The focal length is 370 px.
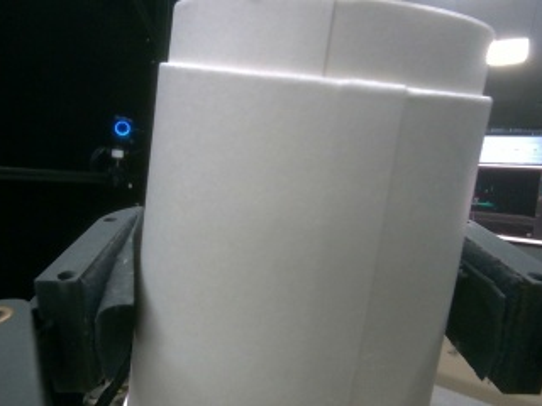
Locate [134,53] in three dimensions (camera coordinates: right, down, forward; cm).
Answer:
(-54.6, -60.1, 143.5)

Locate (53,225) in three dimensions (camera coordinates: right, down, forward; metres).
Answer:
(-0.799, 0.084, 1.294)

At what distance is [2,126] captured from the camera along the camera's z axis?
1.093m

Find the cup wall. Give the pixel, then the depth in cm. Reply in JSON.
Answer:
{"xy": [302, 229], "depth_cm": 5.6}

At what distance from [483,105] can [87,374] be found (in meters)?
0.084

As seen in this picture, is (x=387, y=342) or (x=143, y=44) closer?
(x=387, y=342)

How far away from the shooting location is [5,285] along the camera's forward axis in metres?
1.182

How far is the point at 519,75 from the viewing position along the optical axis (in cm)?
428.1

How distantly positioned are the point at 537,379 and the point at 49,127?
1.430 m

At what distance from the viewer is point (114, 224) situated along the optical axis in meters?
0.085

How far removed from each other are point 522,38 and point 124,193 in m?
3.998

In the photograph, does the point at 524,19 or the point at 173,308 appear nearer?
the point at 173,308

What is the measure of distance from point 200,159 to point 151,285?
0.028 m

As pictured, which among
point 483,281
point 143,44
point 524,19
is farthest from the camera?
point 524,19

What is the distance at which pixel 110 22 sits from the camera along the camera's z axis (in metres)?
1.334

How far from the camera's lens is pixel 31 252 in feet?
4.080

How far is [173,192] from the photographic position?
0.208 ft

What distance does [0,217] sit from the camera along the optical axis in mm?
1147
